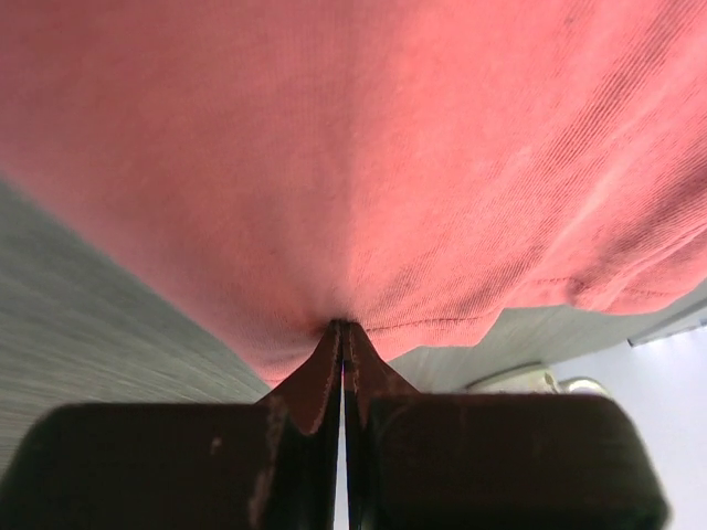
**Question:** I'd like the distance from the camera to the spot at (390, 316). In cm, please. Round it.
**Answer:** 15 cm.

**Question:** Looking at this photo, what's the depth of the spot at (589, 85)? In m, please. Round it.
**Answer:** Estimated at 0.08 m.

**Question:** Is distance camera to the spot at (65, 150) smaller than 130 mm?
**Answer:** Yes.

